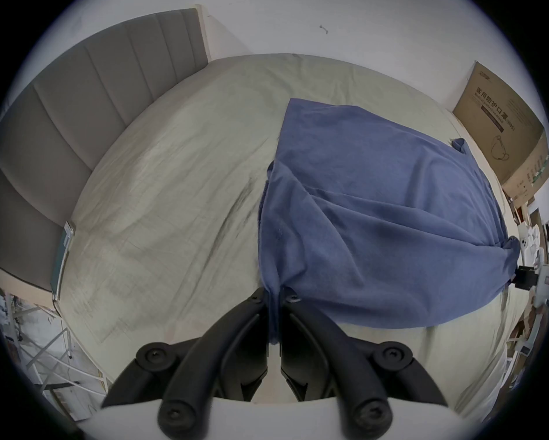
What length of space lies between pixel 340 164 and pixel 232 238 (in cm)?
15.5

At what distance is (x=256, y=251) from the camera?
0.484 ft

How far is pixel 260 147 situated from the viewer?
0.672 ft

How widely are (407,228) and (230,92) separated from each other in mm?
417

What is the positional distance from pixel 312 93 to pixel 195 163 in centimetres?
28.6

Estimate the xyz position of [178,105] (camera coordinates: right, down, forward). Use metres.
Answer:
(-0.231, -0.278, 0.295)

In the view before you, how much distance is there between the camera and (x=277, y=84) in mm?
309

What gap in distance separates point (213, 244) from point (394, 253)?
7.10 inches

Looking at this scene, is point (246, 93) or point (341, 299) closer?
point (341, 299)

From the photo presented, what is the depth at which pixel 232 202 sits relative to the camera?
0.17m

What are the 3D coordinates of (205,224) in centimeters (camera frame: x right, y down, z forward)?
(-7.1, 0.4, 16.0)

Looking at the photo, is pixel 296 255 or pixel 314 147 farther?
pixel 314 147

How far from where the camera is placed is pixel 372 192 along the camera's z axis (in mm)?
170

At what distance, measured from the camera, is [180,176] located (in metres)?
0.19

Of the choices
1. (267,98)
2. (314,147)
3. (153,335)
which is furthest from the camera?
(267,98)

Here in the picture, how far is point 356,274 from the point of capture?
13.0 centimetres

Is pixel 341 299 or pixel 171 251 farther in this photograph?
pixel 171 251

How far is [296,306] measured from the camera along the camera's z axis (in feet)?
0.27

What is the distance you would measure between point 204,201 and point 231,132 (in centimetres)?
12.4

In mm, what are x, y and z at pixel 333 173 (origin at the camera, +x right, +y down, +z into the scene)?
(70, -55, 183)

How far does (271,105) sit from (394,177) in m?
0.24

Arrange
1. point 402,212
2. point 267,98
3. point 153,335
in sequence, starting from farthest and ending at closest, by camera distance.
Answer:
point 267,98, point 402,212, point 153,335

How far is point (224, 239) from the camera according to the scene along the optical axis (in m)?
0.15
